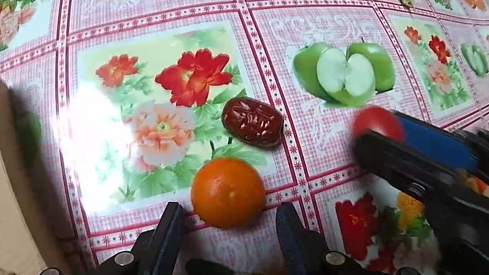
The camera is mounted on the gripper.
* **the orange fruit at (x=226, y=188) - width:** 3.3 centimetres
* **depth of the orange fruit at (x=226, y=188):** 10.9 centimetres
